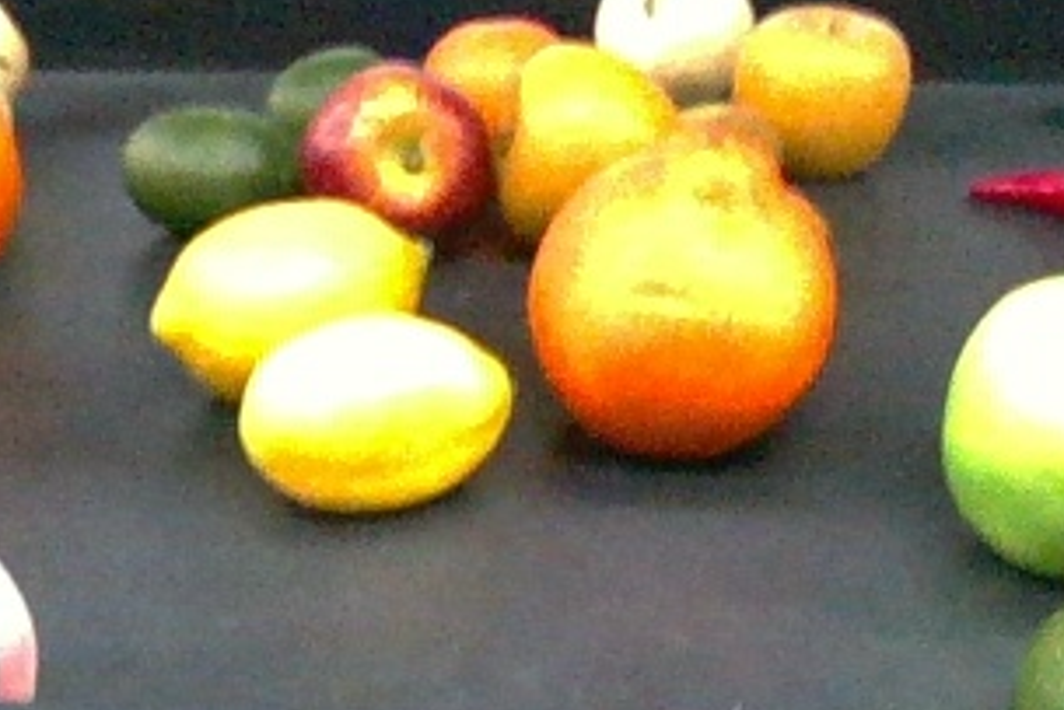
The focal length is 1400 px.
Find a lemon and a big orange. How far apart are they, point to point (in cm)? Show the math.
Lemon: at (379, 410), depth ~ 39.5 cm
Big orange: at (677, 299), depth ~ 39.8 cm
Offset in the image plane ~ 9.1 cm
Depth offset = 39.8 - 39.5 = 0.3 cm
Straight-line distance = sqrt(offset in the image plane**2 + depth offset**2) = sqrt(9.1**2 + 0.3**2) = 9.1 cm
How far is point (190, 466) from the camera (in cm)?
43.8
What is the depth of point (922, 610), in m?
0.36
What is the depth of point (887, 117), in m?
0.66
